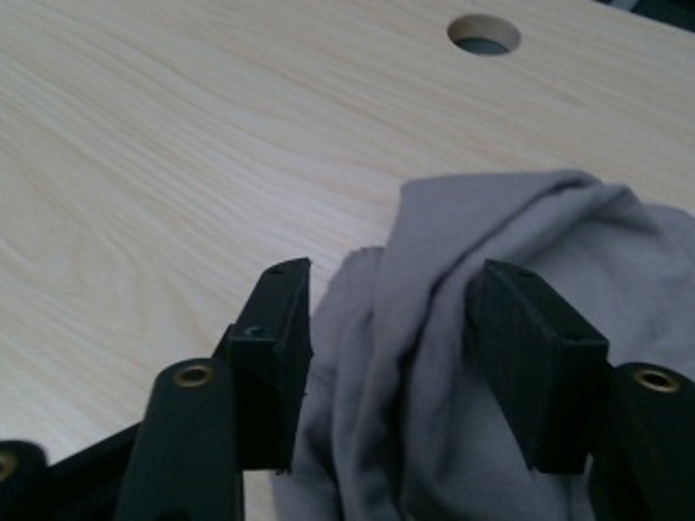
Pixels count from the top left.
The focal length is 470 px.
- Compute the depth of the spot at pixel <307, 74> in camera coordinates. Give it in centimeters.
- The spot at pixel <307, 74> has a depth from the camera of 29.3 cm.
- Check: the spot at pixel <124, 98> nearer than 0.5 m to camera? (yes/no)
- yes
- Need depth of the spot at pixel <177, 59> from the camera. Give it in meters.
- From the lens, the spot at pixel <177, 59> is about 0.302 m away.
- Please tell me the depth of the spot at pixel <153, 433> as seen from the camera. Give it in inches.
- The z-distance from the camera to the spot at pixel <153, 433> is 2.2 in.
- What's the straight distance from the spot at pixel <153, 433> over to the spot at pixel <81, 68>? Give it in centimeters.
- The distance separating the spot at pixel <153, 433> and the spot at pixel <81, 68> is roughly 31.5 cm.
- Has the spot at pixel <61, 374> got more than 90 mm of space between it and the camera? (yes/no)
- yes
